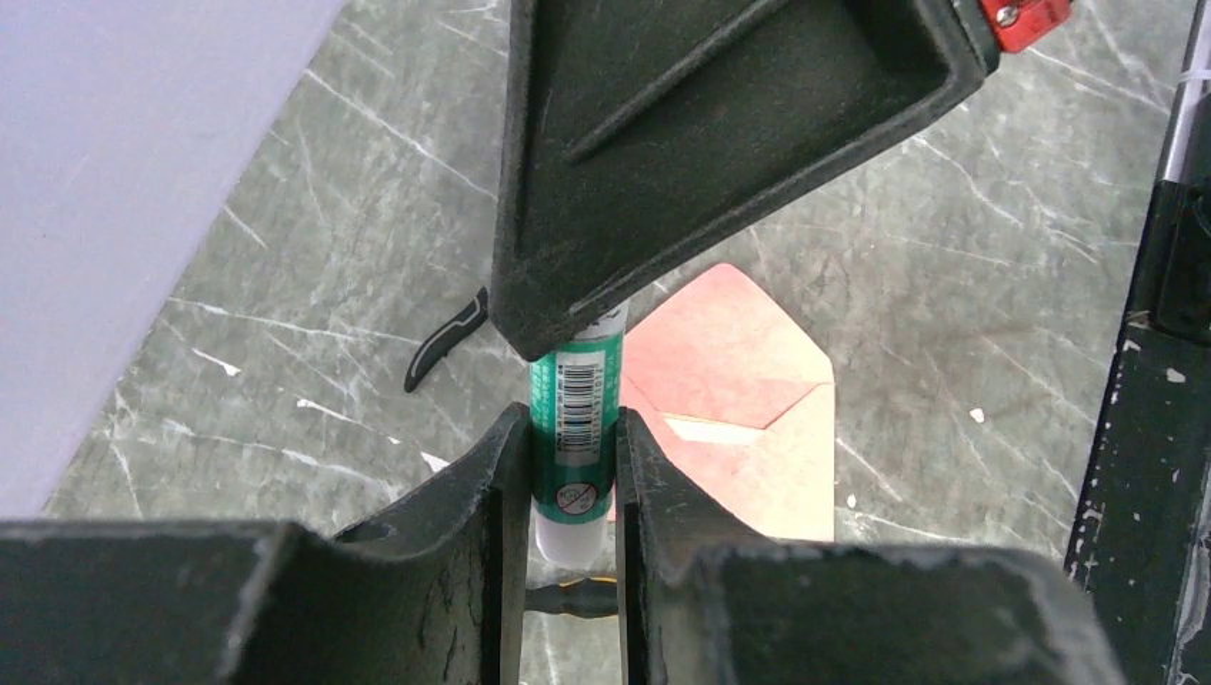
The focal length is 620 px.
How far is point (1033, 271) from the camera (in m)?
0.446
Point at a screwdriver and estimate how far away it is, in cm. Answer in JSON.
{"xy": [581, 598], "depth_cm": 40.0}
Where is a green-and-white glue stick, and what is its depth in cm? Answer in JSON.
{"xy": [577, 371], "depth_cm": 11.9}
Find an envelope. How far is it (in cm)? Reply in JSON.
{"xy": [729, 388], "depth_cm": 44.6}
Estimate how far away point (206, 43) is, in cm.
48.9
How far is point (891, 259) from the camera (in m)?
0.461
